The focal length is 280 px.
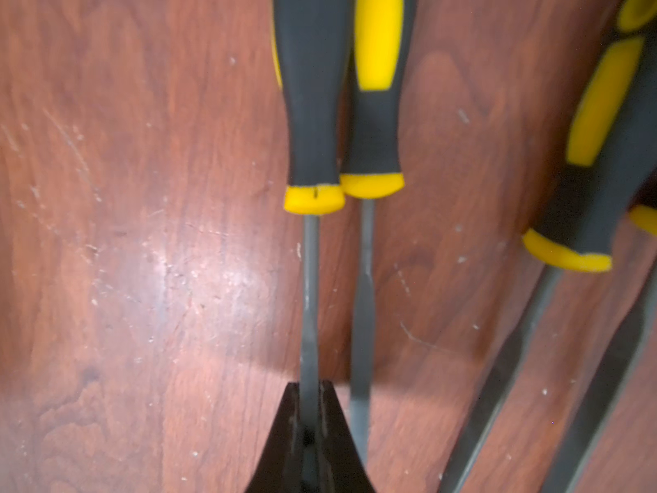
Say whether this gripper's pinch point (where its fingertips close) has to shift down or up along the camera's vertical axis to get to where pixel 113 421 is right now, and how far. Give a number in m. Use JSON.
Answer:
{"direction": "down", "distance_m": 0.021}

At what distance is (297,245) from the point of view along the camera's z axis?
84 mm

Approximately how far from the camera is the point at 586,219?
0.065m

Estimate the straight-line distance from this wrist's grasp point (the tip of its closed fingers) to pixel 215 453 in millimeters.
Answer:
58

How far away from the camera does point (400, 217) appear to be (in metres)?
0.080

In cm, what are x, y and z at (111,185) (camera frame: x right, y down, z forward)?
(-6.7, -1.7, 8.1)

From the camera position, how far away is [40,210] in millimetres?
84

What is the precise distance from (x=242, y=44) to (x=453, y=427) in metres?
0.133

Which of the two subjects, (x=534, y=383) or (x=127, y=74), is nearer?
(x=127, y=74)

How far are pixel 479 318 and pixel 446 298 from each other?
0.013 m

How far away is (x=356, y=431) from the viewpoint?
10.6cm

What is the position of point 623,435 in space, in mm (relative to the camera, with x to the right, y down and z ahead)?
(101, 61, 103)

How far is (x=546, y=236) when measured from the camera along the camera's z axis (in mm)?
73

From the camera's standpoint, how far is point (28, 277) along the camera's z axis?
0.093 meters

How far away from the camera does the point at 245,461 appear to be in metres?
0.117

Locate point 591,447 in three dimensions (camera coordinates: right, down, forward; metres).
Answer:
(0.084, 0.060, 0.096)

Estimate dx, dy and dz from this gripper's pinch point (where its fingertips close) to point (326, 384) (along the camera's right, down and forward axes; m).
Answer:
(0.005, -0.005, 0.000)

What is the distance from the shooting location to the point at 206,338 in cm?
9.7

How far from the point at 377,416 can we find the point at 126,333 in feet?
0.320

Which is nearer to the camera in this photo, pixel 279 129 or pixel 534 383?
pixel 279 129

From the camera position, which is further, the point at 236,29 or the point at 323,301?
the point at 323,301

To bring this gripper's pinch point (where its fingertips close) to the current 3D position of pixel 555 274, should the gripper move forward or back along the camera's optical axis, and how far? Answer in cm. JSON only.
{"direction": "back", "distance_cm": 1.7}

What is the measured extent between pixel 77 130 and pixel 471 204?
0.114 metres

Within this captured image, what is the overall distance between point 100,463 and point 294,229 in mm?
144

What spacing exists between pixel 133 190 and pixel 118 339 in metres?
0.055
